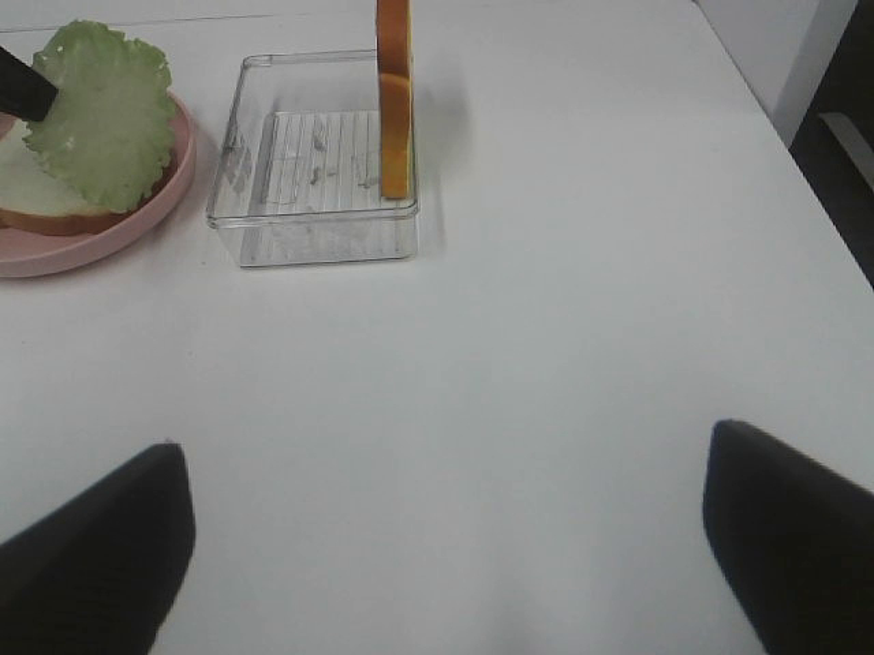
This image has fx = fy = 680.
> Am I, at my fingertips, closer than 80 cm to the pink round plate @ (29, 255)?
yes
> Is the slice @ (396, 41) left or right of the robot hand?
My answer: left.
> Along the direction of approach, how far does the slice @ (396, 41) lie ahead of the tips?
Around 33.6 cm to go.
